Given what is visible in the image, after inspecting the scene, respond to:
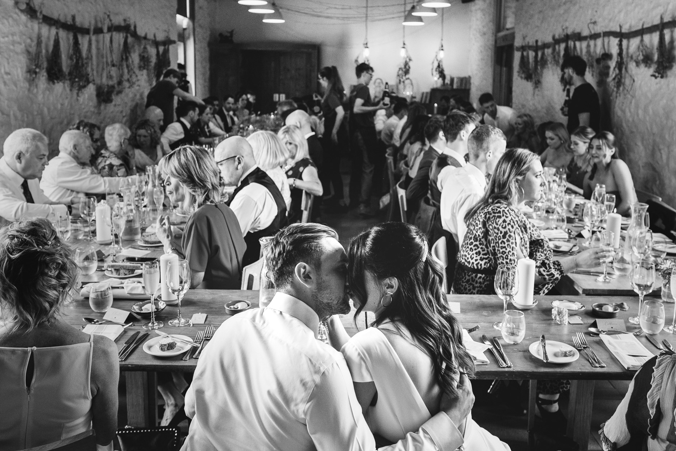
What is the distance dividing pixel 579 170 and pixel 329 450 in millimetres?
5022

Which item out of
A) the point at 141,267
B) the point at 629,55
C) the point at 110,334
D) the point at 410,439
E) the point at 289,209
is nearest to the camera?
the point at 410,439

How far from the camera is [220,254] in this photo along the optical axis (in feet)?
9.47

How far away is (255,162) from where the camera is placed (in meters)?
3.69

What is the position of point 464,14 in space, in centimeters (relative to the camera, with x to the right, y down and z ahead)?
(266, -441, 1352)

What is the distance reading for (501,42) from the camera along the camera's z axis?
39.8 ft

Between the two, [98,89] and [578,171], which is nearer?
[578,171]

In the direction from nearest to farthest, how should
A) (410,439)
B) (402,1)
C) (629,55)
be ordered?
1. (410,439)
2. (629,55)
3. (402,1)

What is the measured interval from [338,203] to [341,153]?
0.77 metres

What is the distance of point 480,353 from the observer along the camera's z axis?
2035 mm

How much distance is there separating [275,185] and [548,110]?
251 inches

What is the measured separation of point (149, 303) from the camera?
8.00 ft

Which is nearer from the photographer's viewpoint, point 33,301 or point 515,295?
point 33,301

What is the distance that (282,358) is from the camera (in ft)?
4.37

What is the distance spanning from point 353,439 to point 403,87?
13.0 m

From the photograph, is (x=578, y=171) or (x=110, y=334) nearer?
(x=110, y=334)

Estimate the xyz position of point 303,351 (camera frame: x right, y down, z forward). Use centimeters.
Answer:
(-7, 26, 133)

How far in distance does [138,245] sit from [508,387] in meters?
2.07

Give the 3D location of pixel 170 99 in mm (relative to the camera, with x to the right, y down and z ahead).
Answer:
(-2242, -1685, 8650)

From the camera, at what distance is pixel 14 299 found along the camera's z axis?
1582mm

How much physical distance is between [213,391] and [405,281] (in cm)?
51

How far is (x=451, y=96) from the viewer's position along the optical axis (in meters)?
12.3

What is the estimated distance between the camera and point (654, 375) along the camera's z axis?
153cm
